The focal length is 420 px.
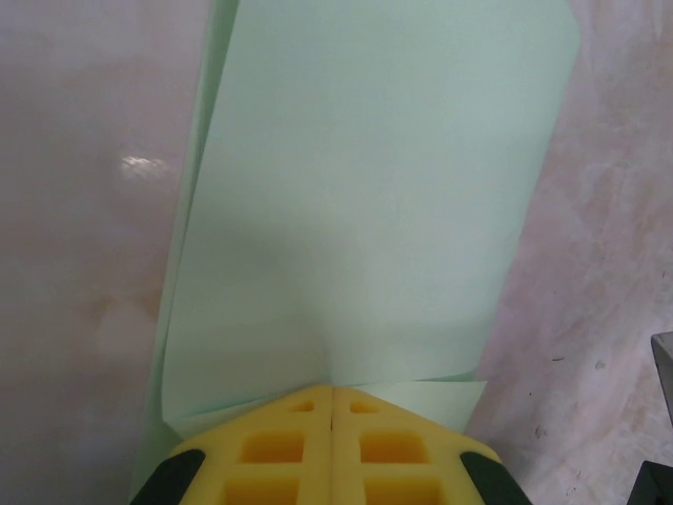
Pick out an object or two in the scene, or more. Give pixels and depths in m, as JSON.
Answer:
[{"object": "tabletop", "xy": [74, 210], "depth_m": 0.057}]

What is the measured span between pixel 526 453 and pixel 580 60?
15.1cm

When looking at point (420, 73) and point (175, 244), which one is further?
point (420, 73)

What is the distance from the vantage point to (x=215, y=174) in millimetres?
68

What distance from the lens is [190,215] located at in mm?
67

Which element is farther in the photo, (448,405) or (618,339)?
(618,339)

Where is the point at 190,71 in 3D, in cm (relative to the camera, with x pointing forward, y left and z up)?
(6.2, 2.1, 2.8)

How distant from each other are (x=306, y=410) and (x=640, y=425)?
0.995 feet

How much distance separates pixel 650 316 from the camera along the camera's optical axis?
0.755 feet

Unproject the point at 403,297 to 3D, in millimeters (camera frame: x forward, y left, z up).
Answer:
(103, -18, -10)

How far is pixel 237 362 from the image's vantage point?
79 mm

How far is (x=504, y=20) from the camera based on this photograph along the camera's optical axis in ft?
0.327

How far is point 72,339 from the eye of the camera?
6.1 centimetres

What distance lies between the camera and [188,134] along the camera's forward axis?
6.4cm

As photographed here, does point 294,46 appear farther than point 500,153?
No

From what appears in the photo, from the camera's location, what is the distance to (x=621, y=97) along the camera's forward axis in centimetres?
14.6

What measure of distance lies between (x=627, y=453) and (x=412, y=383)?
0.258 metres

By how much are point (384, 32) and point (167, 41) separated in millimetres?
42
